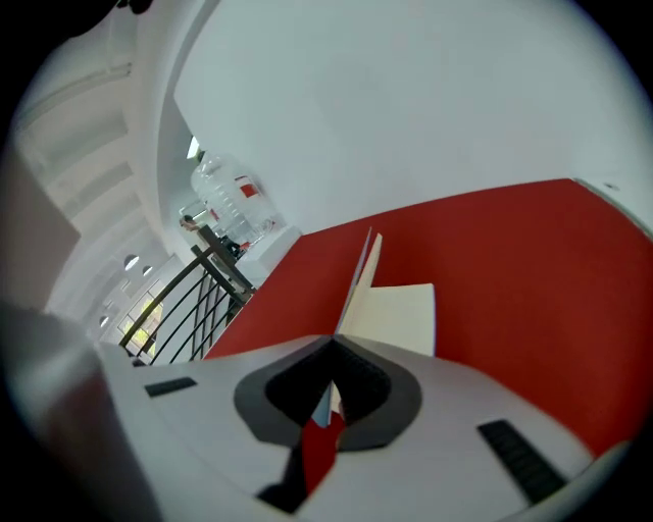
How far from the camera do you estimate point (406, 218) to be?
17.24 inches

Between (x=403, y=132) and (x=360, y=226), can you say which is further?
(x=360, y=226)

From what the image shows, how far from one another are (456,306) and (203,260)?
2.33m

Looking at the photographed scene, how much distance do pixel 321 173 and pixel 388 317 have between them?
0.55 meters

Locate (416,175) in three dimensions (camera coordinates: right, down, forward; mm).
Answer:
(282, -272, 424)

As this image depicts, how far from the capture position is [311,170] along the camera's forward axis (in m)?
0.56

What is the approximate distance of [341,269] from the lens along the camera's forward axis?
40.4 cm

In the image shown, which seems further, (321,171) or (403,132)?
(321,171)

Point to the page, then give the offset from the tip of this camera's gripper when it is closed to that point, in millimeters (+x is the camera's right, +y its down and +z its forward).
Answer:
(403,311), offset (119, 25, 108)

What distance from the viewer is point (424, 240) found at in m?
0.33

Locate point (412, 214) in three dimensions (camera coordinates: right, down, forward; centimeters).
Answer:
(26.0, -14.2, 43.9)

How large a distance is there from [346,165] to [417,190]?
261mm

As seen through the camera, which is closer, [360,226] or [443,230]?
[443,230]

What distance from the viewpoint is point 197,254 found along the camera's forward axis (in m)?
2.55

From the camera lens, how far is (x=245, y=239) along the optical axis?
67.8 cm

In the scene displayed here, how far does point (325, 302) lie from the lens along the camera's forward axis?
33.4 cm

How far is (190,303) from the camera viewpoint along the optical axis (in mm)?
2404

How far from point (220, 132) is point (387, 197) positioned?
88.6cm

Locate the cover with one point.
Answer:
[362, 257]
